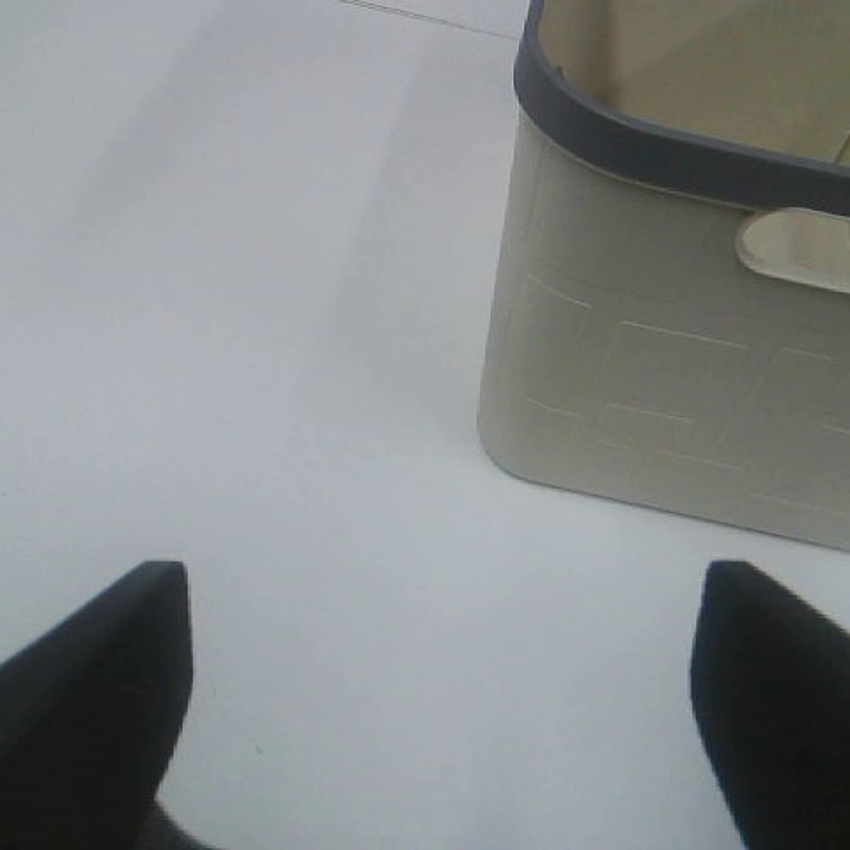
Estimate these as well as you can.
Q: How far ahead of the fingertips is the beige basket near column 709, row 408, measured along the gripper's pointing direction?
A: 23.6 cm
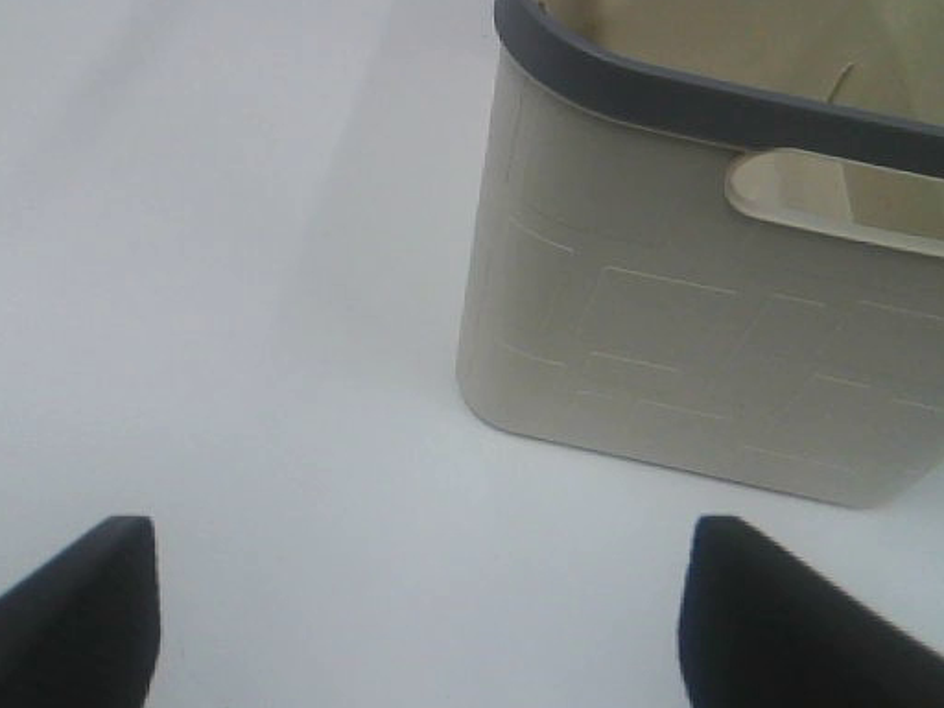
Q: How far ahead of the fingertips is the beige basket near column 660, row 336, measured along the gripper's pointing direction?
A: 23.4 cm
